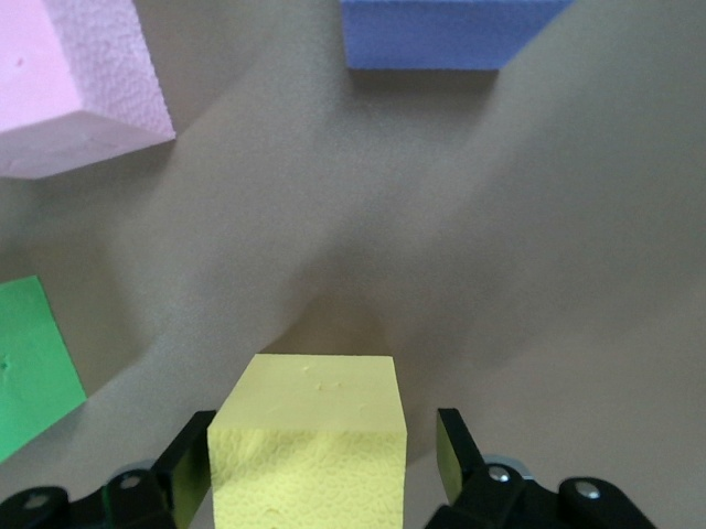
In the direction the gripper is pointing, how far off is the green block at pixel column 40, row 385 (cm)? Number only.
0.8
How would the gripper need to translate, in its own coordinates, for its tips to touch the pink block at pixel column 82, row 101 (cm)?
left: 6.3; up: 10.9; back: 3.7
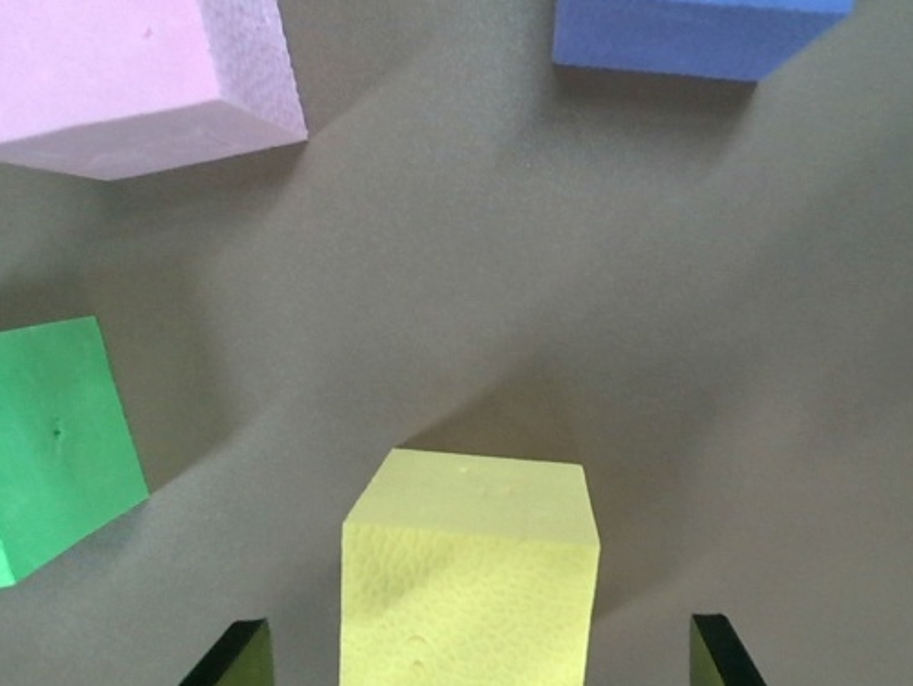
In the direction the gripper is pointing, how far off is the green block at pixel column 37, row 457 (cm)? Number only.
2.4
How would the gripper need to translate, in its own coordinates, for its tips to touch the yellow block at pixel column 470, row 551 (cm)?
left: 0.2; up: 1.9; back: 0.0
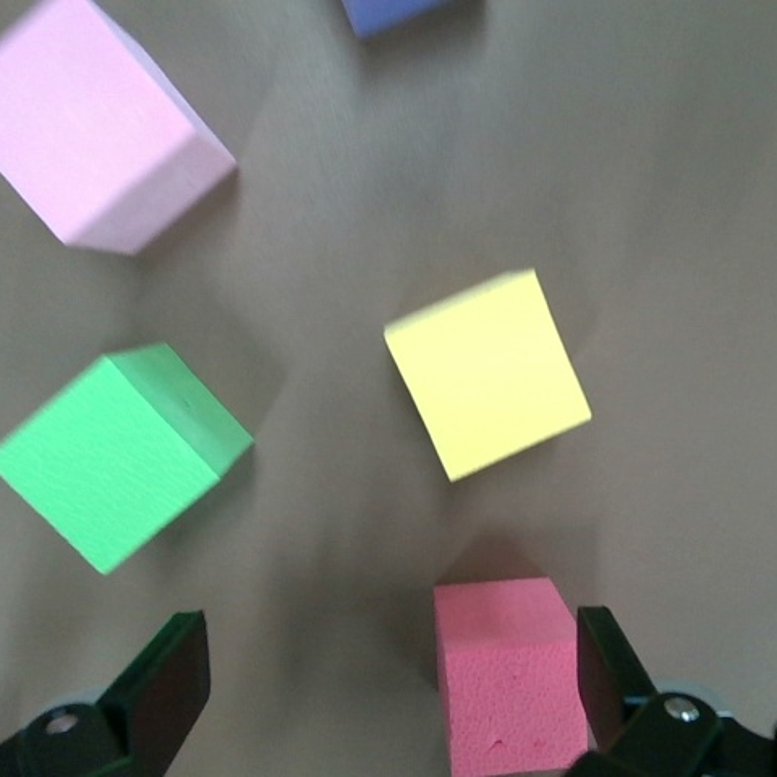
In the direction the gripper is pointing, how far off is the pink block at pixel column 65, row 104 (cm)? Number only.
6.5
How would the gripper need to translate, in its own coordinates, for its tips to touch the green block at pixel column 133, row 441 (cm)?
left: 9.8; up: 3.4; forward: 6.8
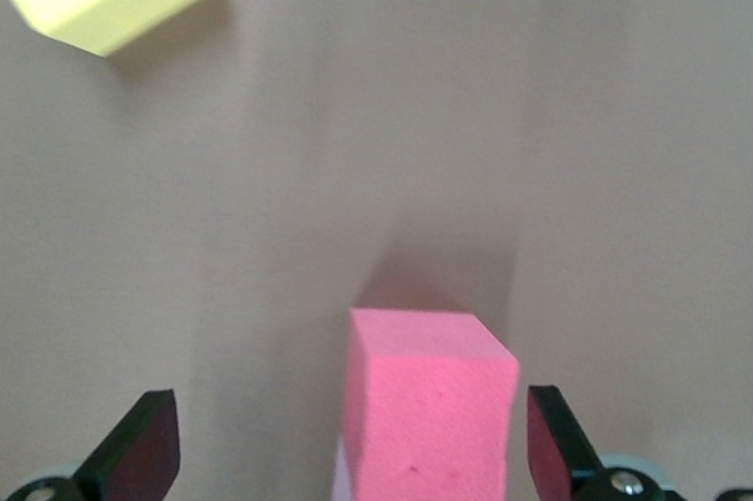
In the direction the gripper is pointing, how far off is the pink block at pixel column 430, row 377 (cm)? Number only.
5.2
